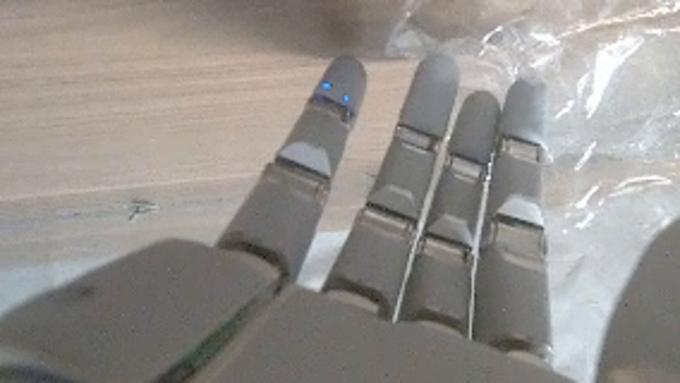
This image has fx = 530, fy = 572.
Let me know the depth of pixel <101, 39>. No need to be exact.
Roughly 7 in.
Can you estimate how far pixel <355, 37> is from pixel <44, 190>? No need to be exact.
Roughly 10 in.
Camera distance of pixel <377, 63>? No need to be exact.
Roughly 8 in.
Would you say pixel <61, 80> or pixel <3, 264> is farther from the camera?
Pixel <3, 264>.
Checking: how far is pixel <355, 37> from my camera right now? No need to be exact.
Roughly 7 in.
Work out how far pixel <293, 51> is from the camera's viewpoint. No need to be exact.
Roughly 7 in.
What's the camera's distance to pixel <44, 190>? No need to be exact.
Roughly 14 in.
